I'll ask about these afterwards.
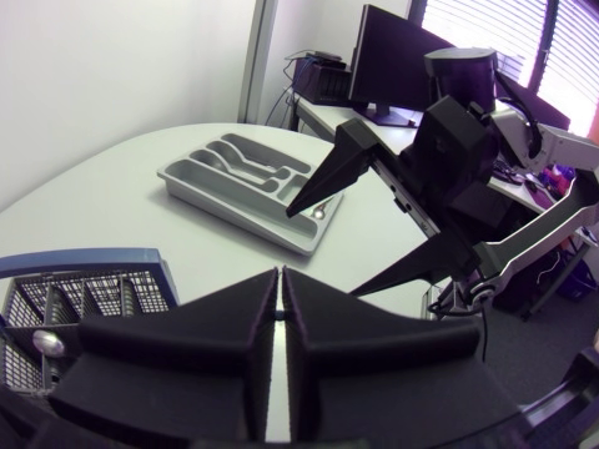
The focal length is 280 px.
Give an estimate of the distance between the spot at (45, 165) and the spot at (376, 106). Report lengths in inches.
Approximately 57.9 inches.
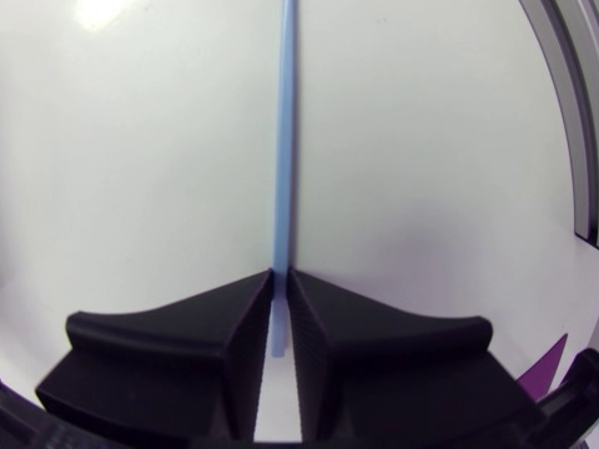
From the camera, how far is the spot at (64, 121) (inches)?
Approximately 3.2 inches.
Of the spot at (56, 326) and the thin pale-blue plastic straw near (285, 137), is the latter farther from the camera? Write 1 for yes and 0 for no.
0
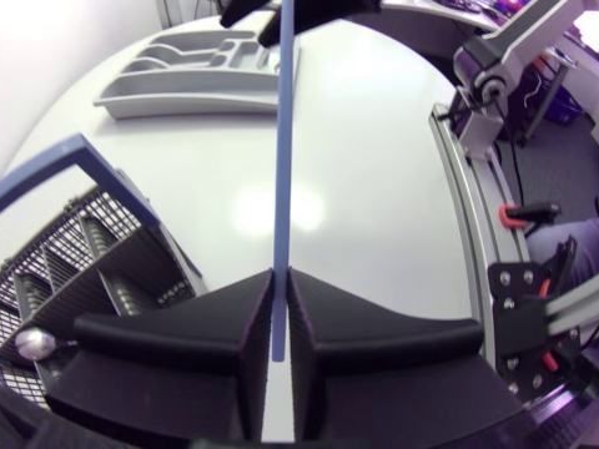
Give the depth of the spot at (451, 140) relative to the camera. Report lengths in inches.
Approximately 13.5 inches.
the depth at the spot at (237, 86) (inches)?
Approximately 17.3 inches.
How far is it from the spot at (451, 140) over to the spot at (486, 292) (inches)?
Approximately 8.4 inches.
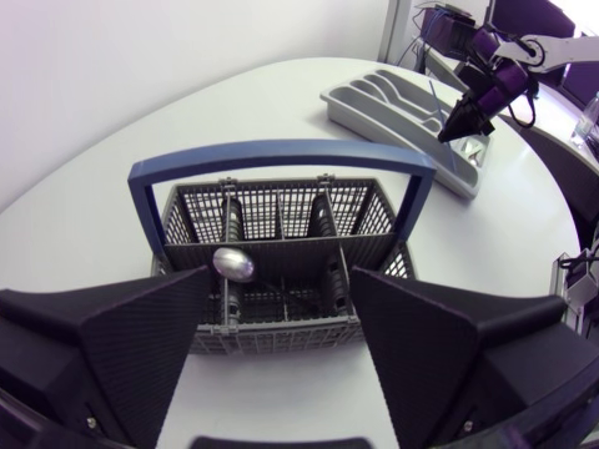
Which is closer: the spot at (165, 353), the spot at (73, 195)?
The spot at (165, 353).
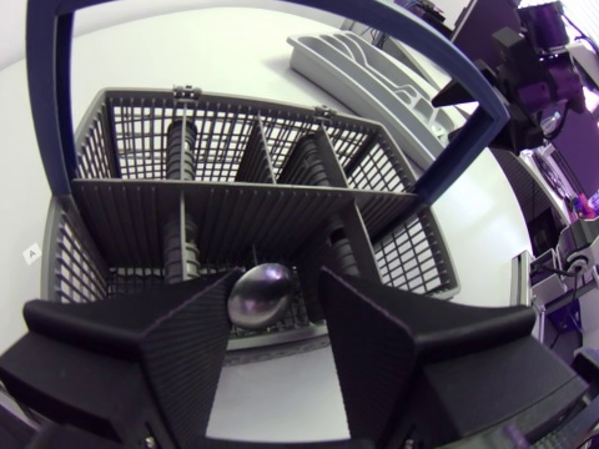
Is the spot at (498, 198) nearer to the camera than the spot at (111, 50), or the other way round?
The spot at (111, 50).
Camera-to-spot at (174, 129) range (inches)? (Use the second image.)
Approximately 3.5 inches.
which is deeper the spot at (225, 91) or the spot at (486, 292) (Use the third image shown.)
The spot at (225, 91).
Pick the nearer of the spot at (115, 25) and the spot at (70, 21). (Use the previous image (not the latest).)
The spot at (70, 21).
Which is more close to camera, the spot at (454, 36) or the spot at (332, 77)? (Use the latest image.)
The spot at (332, 77).
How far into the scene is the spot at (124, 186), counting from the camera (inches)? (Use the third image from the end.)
Approximately 5.5 inches.
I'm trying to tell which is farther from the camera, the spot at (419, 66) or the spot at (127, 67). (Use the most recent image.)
The spot at (419, 66).
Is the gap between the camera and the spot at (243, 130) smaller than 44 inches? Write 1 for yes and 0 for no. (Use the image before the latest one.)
1
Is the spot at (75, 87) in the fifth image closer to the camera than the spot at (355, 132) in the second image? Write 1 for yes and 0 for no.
0
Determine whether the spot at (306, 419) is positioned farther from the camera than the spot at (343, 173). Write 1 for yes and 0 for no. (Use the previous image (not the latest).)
0
